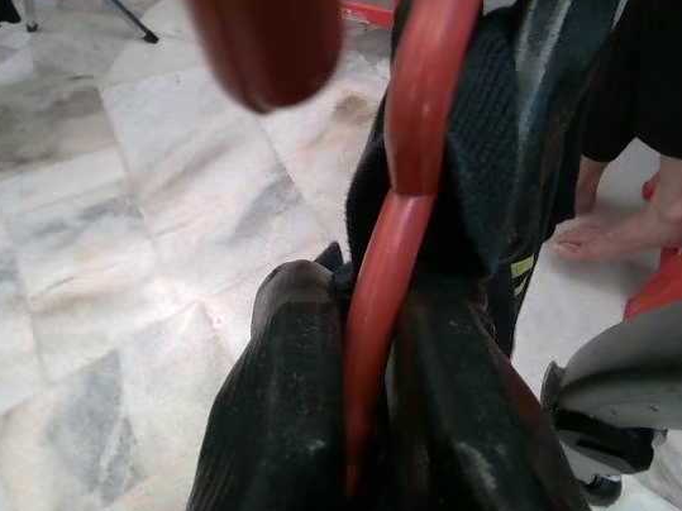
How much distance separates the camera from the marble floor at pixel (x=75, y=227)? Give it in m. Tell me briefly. In this image, the depth of the marble floor at pixel (x=75, y=227) is roughly 1.065 m.
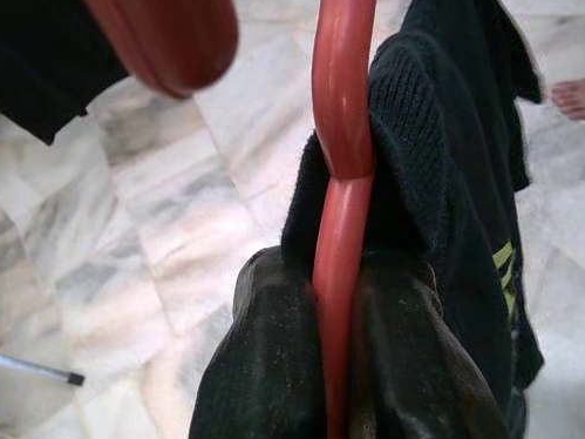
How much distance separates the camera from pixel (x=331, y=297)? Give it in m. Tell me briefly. In this image, the depth of pixel (x=331, y=297) is roughly 0.073 m.
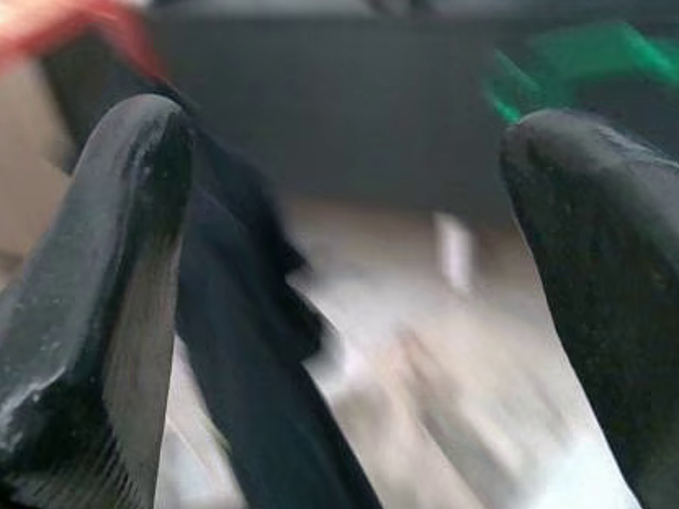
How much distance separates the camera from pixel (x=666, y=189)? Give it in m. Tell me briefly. In this image, the depth of pixel (x=666, y=189) is roughly 0.072 m.
